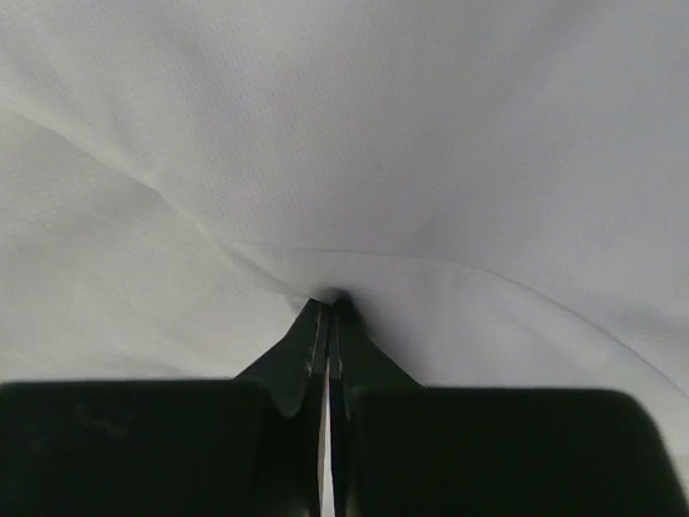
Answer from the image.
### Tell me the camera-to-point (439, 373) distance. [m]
0.166 m

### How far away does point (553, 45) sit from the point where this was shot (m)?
0.108 m

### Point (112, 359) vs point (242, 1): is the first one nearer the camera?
no

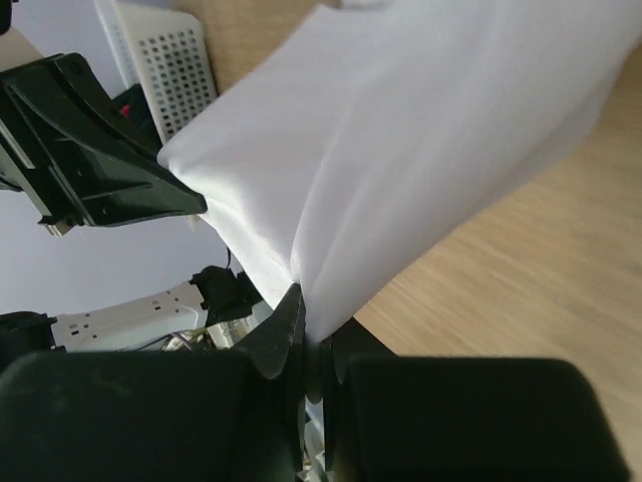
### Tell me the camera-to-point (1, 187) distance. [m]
0.277 m

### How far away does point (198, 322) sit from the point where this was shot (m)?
0.596 m

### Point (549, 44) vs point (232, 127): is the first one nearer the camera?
yes

